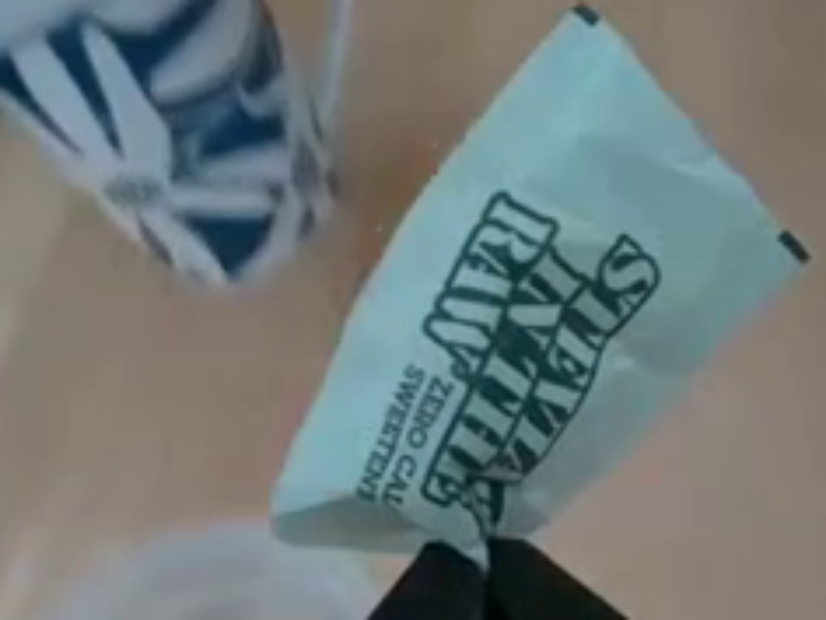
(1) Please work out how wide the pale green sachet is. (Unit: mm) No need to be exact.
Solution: 30
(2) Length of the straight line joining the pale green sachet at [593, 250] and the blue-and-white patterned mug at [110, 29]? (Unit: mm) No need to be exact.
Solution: 208
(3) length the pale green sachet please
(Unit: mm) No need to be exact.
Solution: 53
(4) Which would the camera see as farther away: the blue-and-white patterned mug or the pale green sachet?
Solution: blue-and-white patterned mug
